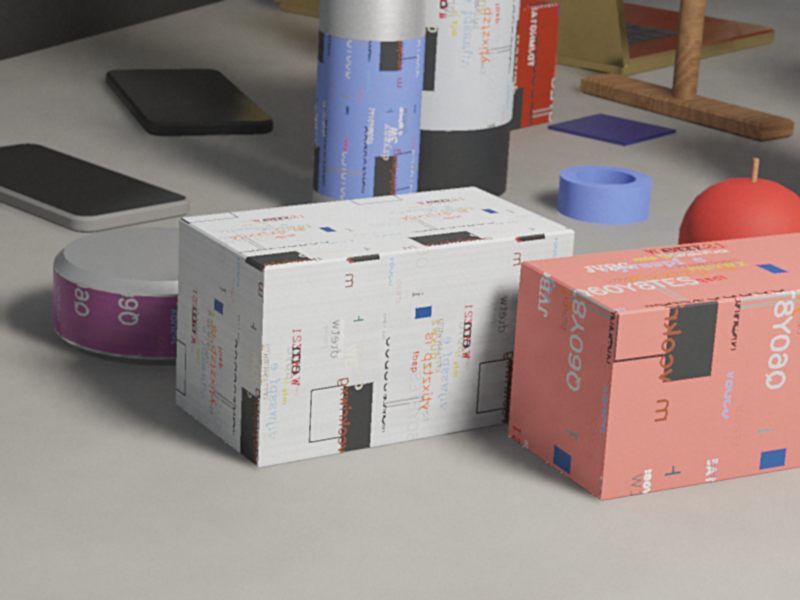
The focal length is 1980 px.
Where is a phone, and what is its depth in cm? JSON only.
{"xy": [187, 102], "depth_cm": 120.5}
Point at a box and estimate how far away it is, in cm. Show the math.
Position in the image: (353, 320)
Opposite edges: (177, 347), (516, 311)
Span in pixels = √((516 - 177)² + (347 - 311)²) = 341 px
Real span ≈ 12.5 cm
Depth = focal length × real span / span in pixels = 1980 × 12.5 / 341 = 72.6 cm
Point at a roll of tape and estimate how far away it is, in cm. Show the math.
Position in the image: (604, 194)
Opposite edges: (558, 191), (649, 198)
Span in pixels = √((649 - 558)² + (198 - 191)²) = 91 px
Real span ≈ 4.7 cm
Depth = focal length × real span / span in pixels = 1980 × 4.7 / 91 = 102.3 cm
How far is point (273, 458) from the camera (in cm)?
68.7
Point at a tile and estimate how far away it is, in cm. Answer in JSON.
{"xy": [612, 129], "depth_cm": 122.0}
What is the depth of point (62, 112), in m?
1.198
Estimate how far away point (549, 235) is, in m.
0.723
